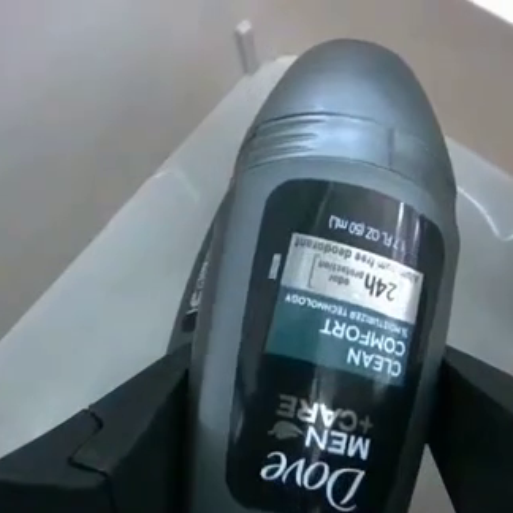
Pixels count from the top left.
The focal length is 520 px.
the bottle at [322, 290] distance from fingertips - 36 mm
